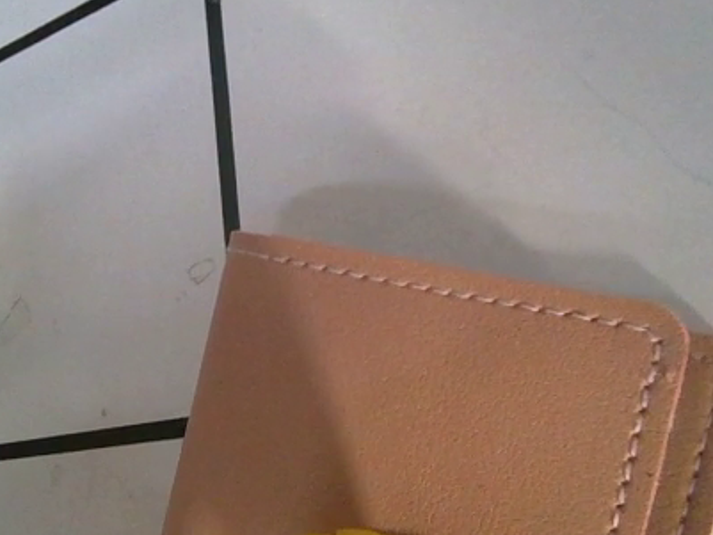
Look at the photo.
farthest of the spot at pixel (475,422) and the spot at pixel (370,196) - The spot at pixel (370,196)
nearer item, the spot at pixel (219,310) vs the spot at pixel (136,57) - The spot at pixel (219,310)
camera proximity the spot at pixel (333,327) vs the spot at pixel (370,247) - The spot at pixel (333,327)
